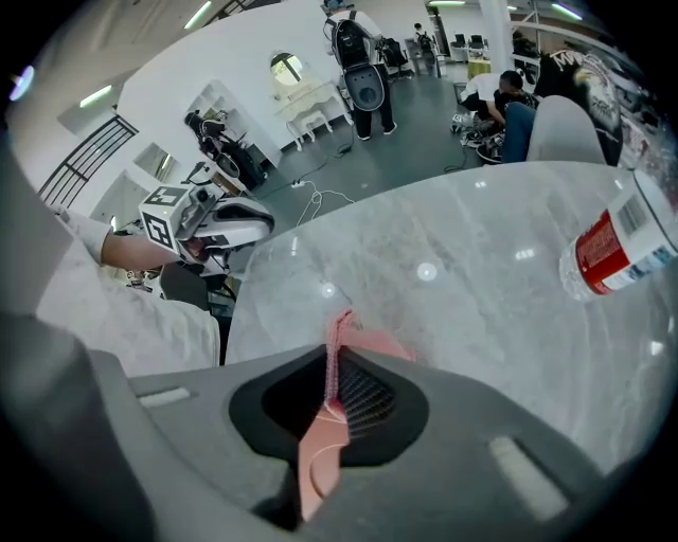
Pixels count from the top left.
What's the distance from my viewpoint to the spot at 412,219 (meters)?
0.192 m
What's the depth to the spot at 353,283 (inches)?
7.8 in
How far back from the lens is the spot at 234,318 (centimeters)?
28.9 cm
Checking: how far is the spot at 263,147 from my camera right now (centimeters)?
229.6 cm
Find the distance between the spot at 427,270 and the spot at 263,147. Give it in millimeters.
3280 mm
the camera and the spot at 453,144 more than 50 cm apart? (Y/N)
Y
